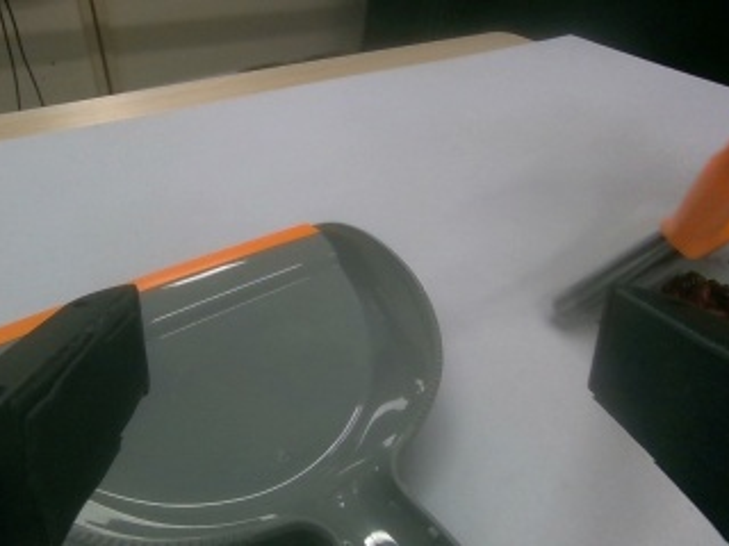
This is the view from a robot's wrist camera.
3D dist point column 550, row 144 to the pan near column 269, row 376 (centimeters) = 31
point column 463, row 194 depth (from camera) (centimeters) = 33
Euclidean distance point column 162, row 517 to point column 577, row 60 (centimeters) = 63
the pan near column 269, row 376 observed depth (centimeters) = 20
